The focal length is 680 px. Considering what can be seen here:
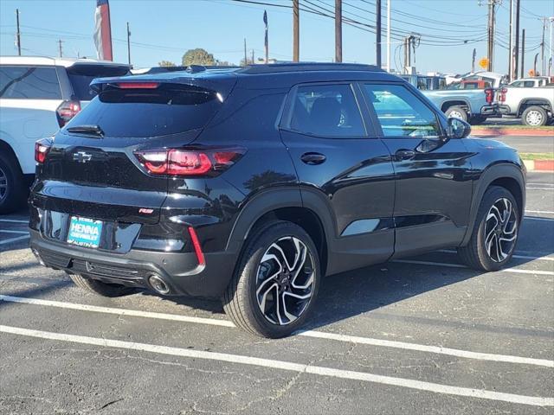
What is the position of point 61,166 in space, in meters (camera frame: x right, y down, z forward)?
(-1.42, -0.27, 4.44)

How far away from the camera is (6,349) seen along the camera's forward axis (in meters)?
4.31

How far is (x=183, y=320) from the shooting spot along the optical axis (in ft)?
15.9

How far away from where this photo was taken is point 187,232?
391cm

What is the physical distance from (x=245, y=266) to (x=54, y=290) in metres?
2.12

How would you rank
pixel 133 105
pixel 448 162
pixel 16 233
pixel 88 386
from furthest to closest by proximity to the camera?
pixel 16 233
pixel 448 162
pixel 133 105
pixel 88 386

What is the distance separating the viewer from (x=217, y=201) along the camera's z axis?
3967 millimetres

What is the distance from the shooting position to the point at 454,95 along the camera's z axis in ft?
83.6

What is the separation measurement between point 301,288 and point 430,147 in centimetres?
171

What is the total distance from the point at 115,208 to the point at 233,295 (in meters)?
0.91

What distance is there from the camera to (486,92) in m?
25.0

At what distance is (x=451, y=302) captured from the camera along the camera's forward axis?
5336 mm

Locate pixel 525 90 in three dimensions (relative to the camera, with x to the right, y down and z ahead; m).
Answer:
(9.35, -4.41, 25.44)

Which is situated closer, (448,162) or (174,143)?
(174,143)

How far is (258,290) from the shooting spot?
14.2ft

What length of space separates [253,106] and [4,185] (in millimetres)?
5597

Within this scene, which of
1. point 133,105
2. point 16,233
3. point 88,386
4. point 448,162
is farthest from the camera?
point 16,233

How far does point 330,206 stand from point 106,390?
1.88 meters

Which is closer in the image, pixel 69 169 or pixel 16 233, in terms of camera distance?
pixel 69 169

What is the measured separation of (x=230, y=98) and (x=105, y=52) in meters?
15.6

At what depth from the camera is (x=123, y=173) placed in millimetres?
4086

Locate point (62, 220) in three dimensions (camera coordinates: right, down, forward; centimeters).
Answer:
(-138, 9, 436)

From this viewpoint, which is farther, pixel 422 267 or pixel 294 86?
pixel 422 267
